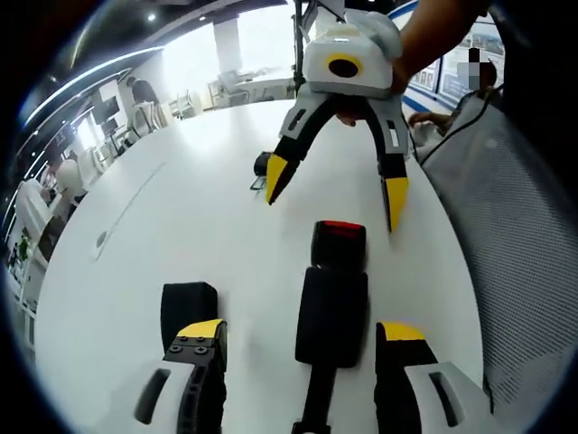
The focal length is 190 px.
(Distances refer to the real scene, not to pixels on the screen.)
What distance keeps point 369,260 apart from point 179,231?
233 mm

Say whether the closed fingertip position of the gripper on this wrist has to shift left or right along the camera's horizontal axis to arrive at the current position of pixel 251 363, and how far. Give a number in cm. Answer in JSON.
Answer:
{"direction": "left", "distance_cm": 4.2}

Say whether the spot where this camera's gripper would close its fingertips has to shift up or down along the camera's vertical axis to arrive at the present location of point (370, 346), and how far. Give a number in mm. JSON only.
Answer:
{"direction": "down", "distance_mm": 35}

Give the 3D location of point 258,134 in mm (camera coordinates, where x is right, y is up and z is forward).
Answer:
(-91, 221, 391)

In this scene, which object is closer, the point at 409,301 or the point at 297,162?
the point at 409,301

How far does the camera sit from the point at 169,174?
0.324m

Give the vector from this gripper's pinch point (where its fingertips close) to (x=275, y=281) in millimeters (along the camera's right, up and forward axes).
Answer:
(-24, 13, 56)

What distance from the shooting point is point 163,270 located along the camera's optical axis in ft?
0.600

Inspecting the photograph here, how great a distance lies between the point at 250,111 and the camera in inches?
21.49

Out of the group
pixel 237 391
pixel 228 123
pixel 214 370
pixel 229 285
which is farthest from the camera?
pixel 228 123

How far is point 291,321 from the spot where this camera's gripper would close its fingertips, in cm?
3.7

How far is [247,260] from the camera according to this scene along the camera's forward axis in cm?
18.7

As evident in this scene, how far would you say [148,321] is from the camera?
14.3 cm

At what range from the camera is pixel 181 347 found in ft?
0.216

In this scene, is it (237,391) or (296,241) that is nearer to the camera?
(237,391)

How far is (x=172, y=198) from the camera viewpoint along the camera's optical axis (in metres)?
0.268

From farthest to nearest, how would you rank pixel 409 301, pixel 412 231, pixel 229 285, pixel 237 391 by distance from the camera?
pixel 412 231 → pixel 229 285 → pixel 409 301 → pixel 237 391

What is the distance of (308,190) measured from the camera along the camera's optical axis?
248mm

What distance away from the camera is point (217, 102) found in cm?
312.9

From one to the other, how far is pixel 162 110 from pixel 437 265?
359.4cm

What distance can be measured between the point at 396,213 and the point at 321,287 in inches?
3.66

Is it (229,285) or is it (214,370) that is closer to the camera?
(214,370)

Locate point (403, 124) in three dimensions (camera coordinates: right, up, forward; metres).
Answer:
(0.098, 0.100, 0.140)

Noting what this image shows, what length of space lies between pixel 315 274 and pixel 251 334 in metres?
0.075

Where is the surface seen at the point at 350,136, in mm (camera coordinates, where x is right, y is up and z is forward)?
(109, 200, 356)

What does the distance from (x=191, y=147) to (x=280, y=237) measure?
39.0 centimetres

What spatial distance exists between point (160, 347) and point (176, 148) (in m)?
0.496
